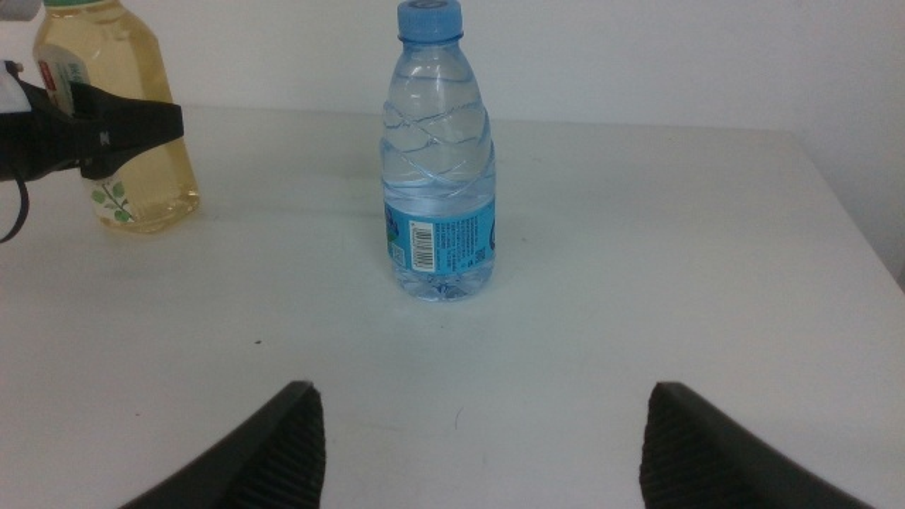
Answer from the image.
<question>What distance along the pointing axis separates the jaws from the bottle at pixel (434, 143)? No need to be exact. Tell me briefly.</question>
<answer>Looks like 23 cm.</answer>
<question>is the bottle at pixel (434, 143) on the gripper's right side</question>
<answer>Nope</answer>
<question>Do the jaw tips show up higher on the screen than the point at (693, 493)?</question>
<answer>Yep.</answer>
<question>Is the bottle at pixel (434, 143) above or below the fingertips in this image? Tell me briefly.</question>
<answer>The bottle at pixel (434, 143) appears above the fingertips in the image.</answer>
